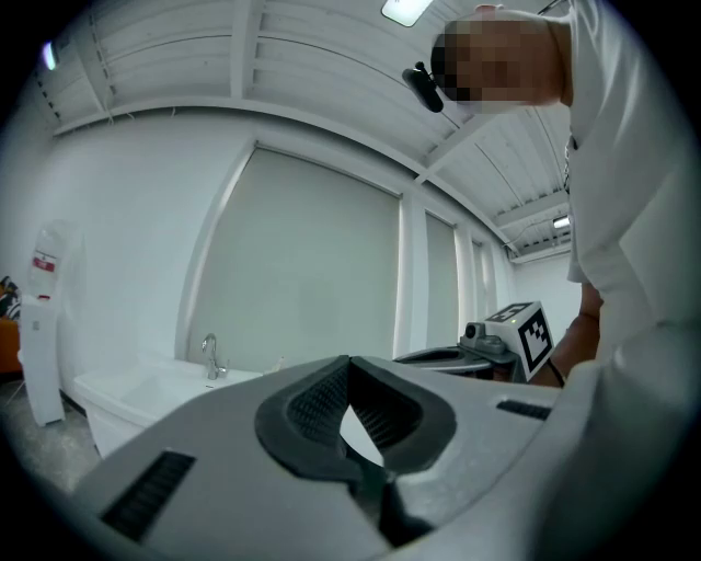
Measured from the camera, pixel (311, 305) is 118 cm away.
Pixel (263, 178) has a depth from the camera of 116 cm.
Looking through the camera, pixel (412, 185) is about 161 cm away.
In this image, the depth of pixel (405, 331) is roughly 138 cm.
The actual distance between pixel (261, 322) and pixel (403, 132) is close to 207 cm.
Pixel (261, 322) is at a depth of 101 cm.
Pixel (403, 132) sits 124 cm from the camera.
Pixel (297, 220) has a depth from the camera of 124 cm.
